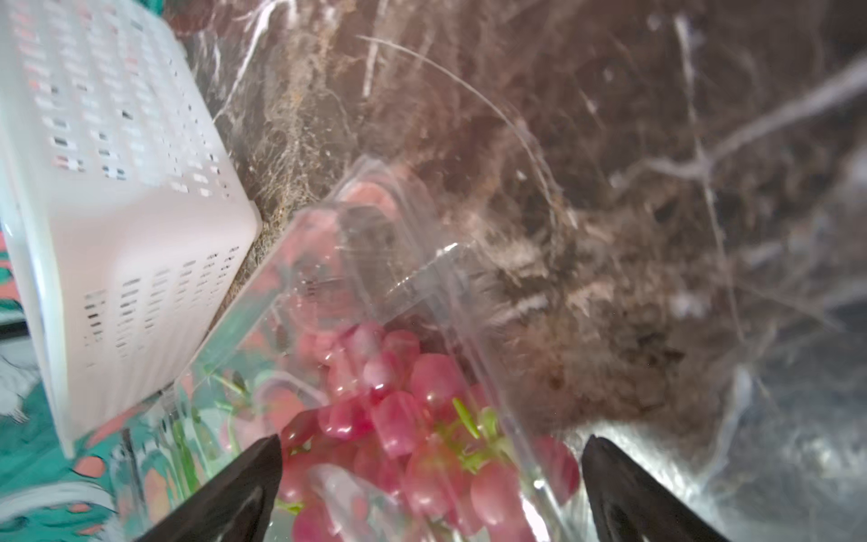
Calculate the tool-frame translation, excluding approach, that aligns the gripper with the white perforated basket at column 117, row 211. Left by 139 mm and up by 53 mm.
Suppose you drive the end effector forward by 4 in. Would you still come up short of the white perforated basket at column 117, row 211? No.
